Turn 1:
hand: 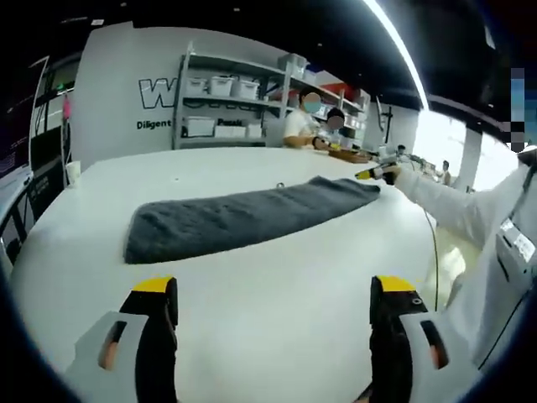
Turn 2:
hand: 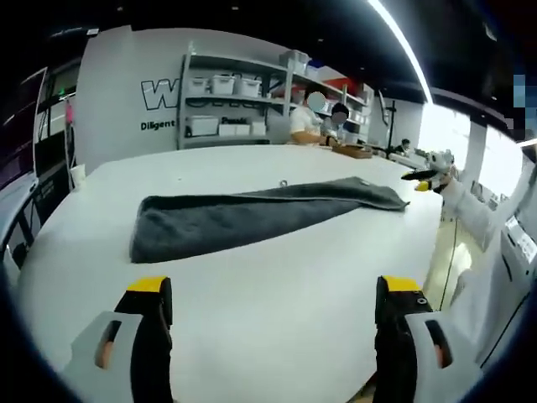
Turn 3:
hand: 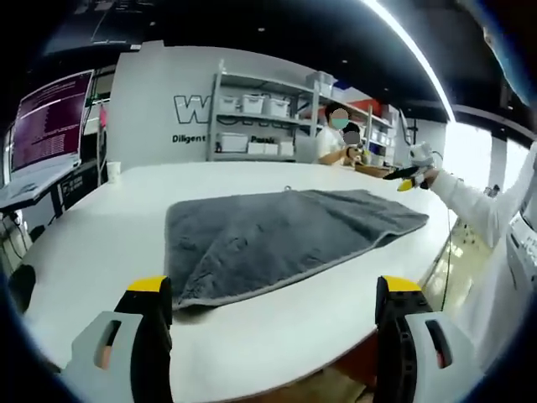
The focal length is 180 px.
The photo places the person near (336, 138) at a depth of 163.1 centimeters.
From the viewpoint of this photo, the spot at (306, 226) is 33.2 centimeters away.
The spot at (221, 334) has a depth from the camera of 12.0 centimeters.
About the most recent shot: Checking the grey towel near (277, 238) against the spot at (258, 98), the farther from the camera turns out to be the spot at (258, 98).
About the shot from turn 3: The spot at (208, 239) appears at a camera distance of 25.6 centimeters.
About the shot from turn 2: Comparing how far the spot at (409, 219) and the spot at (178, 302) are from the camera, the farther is the spot at (409, 219).
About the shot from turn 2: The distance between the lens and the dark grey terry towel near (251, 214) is 32.8 centimeters.
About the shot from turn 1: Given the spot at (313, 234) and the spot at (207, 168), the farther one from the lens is the spot at (207, 168).
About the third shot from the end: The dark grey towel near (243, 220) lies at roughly 30.5 centimeters from the camera.
